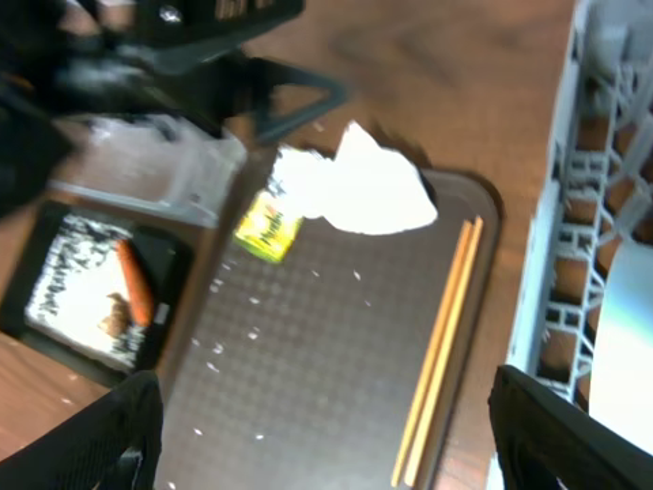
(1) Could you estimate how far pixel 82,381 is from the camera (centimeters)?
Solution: It's 54.8 centimeters away.
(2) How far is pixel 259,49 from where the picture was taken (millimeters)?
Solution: Close to 589 millimeters.
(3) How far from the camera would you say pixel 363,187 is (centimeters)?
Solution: 43.5 centimeters, roughly.
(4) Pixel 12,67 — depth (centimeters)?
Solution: Estimated at 25.7 centimeters.
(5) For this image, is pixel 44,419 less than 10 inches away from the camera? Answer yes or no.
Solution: no
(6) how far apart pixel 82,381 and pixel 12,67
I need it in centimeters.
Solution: It comes to 41.9 centimeters.
